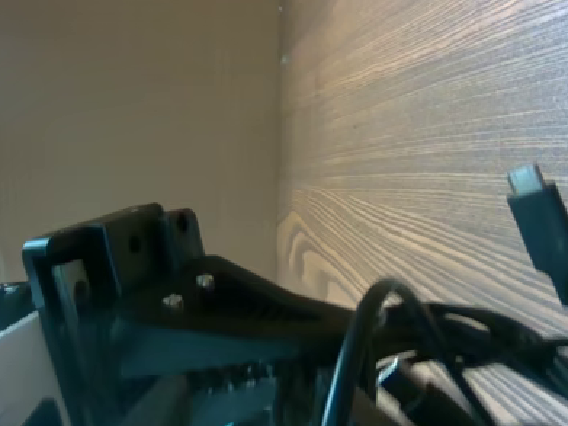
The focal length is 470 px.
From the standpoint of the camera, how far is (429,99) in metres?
0.362

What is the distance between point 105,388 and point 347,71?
0.459 m

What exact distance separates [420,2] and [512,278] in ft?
0.740

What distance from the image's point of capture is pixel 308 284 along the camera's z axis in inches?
28.05

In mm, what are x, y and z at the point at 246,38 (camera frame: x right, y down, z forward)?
(-72, -326, 880)

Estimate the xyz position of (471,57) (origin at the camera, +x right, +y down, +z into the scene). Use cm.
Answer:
(12.0, -10.0, 30.9)

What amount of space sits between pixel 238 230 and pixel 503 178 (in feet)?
2.293

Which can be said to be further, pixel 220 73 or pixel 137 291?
pixel 220 73

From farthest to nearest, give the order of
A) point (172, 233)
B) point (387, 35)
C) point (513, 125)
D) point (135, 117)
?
point (135, 117)
point (387, 35)
point (513, 125)
point (172, 233)

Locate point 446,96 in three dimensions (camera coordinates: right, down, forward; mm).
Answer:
(114, -82, 337)

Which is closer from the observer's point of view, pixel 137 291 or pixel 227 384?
pixel 227 384

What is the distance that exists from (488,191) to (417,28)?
156mm

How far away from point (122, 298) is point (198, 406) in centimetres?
4.3

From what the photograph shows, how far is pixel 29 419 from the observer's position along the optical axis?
113mm

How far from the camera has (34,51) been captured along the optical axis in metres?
0.842

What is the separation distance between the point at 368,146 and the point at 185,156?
0.509 metres

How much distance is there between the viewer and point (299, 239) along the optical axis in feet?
2.492

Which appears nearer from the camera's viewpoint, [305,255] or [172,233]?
[172,233]

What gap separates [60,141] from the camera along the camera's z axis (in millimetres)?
876

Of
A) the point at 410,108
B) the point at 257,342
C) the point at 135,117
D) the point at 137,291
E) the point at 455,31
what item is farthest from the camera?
the point at 135,117

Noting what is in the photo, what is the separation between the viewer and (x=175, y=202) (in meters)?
0.918

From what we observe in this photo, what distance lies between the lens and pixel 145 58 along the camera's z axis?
86.4 cm

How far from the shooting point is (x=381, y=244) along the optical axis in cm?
44.8
